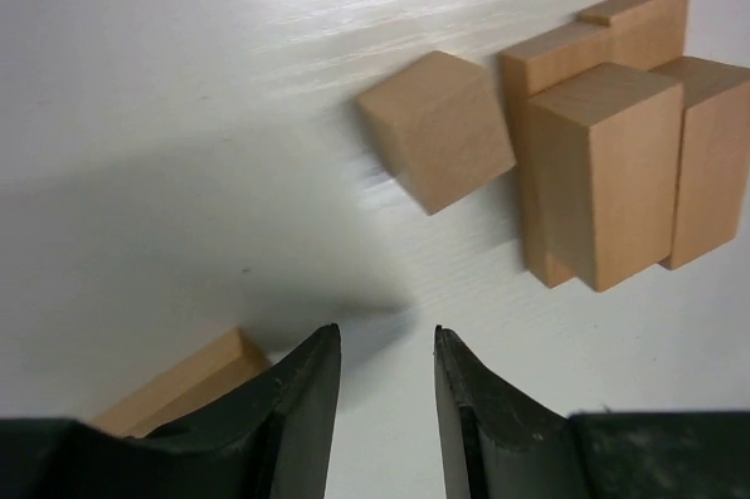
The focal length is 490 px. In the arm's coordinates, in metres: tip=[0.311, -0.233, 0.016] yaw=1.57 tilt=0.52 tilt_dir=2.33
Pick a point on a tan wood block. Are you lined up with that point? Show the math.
Tan wood block: pixel (605, 126)
Going straight down, the gripper lands at: (374, 321)
Error right in the picture ≈ 0.041 m
Error up in the picture ≈ 0.065 m
Picture right, in the arm's axes = (cos(yaw), sin(yaw)) = (cos(1.57), sin(1.57)) = (0.001, 1.000)
Picture up, in the arm's axes = (-sin(yaw), cos(yaw)) = (-1.000, 0.001)
Move = error right × picture right + error up × picture up = 0.041 × (0.001, 1.000) + 0.065 × (-1.000, 0.001) = (-0.065, 0.041) m
Goal = tip + move = (0.311, -0.233) + (-0.065, 0.041) = (0.246, -0.192) m
Distance to move = √((-0.065)² + 0.041²) = 0.077 m
Lined up (within 0.02 m)? 0.077 ≥ 0.02, so no
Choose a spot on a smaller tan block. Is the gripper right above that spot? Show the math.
Smaller tan block: pixel (647, 18)
Going straight down, the gripper lands at: (374, 321)
Error right in the picture ≈ 0.071 m
Error up in the picture ≈ 0.085 m
Picture right, in the arm's axes = (cos(yaw), sin(yaw)) = (cos(1.57), sin(1.57)) = (0.001, 1.000)
Picture up, in the arm's axes = (-sin(yaw), cos(yaw)) = (-1.000, 0.001)
Move = error right × picture right + error up × picture up = 0.071 × (0.001, 1.000) + 0.085 × (-1.000, 0.001) = (-0.085, 0.071) m
Goal = tip + move = (0.311, -0.233) + (-0.085, 0.071) = (0.226, -0.162) m
Distance to move = √((-0.085)² + 0.071²) = 0.111 m
Lined up (within 0.02 m)? 0.111 ≥ 0.02, so no
